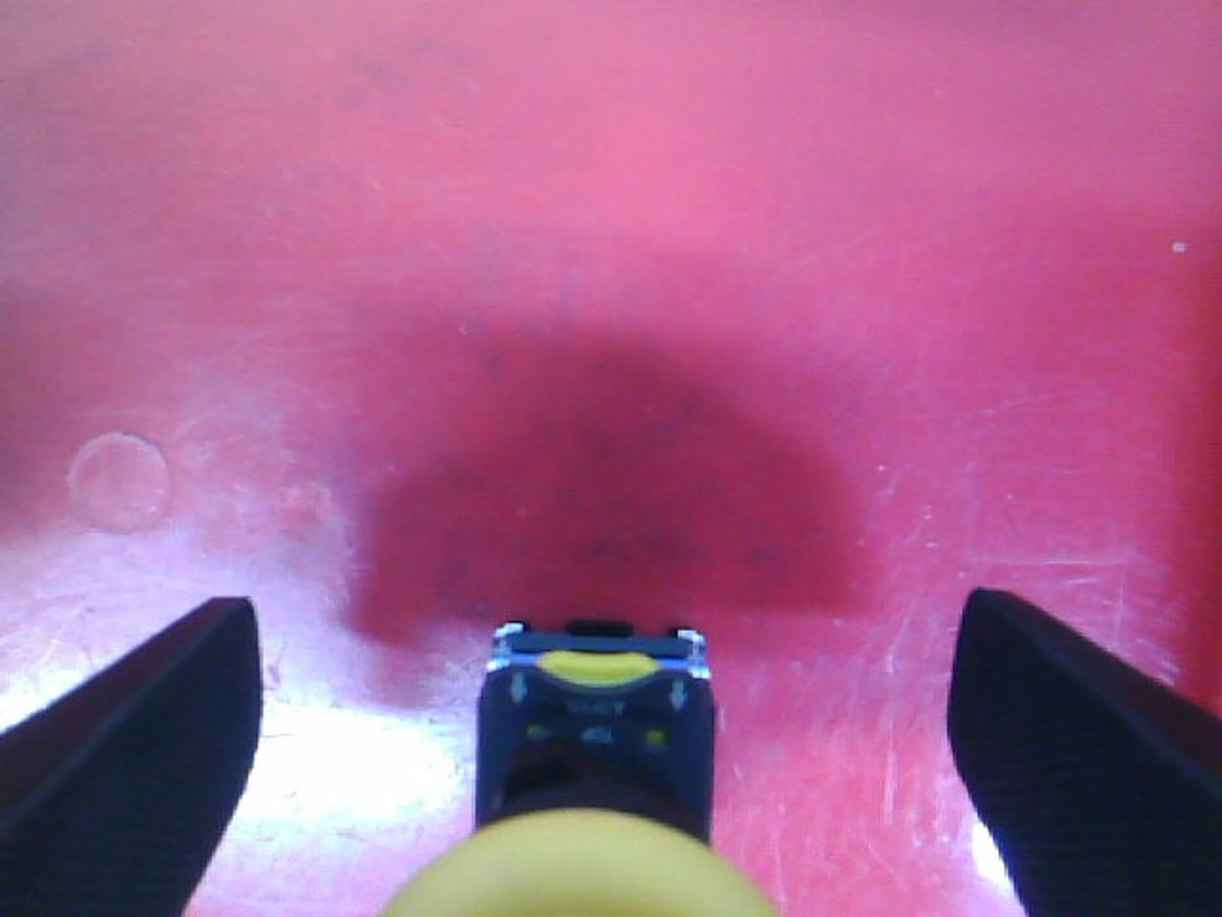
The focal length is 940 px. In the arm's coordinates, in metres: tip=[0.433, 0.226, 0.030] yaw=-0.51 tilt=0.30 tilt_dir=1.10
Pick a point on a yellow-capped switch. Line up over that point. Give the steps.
Yellow-capped switch: pixel (594, 736)
Where the gripper would land: (609, 663)
Offset right in the image ≈ -0.001 m
Offset up in the image ≈ -0.006 m
Image right, in the arm's axes = (cos(yaw), sin(yaw)) = (cos(-0.51), sin(-0.51)) = (0.873, -0.488)
Image up, in the arm's axes = (-sin(yaw), cos(yaw)) = (0.488, 0.873)
Move = offset right × image right + offset up × image up = -0.001 × (0.873, -0.488) + (-0.006) × (0.488, 0.873) = (-0.004, -0.005) m
New position = tip + move = (0.433, 0.226) + (-0.004, -0.005) = (0.429, 0.221) m
Length of the move = √((-0.004)² + (-0.005)²) = 0.006 m
Already lined up (within 0.02 m)? 0.006 < 0.02, so yes
